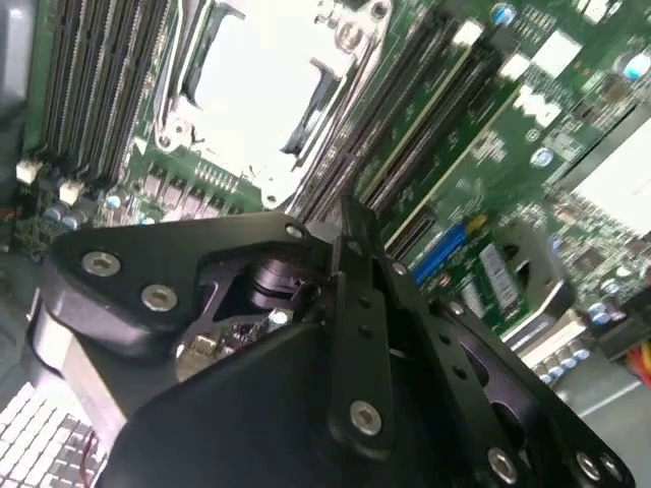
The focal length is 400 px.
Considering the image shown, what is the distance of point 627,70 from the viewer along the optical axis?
0.149 m

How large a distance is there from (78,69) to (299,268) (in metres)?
0.138

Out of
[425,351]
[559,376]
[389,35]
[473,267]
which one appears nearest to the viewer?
[425,351]

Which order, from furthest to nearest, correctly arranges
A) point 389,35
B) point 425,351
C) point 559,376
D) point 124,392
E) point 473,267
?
point 559,376 → point 473,267 → point 389,35 → point 425,351 → point 124,392

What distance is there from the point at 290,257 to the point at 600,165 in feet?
0.451

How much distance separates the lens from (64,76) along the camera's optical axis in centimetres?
17.2

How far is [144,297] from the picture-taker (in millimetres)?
72

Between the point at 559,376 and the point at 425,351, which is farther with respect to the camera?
the point at 559,376

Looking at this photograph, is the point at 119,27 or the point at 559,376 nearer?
the point at 119,27

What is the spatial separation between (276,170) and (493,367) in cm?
12.4

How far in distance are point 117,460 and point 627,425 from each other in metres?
0.248

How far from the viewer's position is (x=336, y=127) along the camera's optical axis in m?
0.173

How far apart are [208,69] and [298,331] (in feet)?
0.403

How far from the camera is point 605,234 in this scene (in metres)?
0.193

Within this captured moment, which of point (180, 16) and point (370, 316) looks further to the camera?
point (180, 16)

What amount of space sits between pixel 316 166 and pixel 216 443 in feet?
0.470

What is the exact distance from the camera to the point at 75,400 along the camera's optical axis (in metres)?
0.076

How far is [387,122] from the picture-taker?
171 mm

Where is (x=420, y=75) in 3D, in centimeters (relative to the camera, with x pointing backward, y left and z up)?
(-15.9, -3.8, 6.6)

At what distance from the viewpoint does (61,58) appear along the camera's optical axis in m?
0.168

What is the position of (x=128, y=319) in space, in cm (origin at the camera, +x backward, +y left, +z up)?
(-6.7, 3.3, -1.3)

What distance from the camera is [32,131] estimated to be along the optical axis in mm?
188

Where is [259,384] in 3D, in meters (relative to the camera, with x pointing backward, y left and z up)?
(-0.069, 0.011, -0.025)
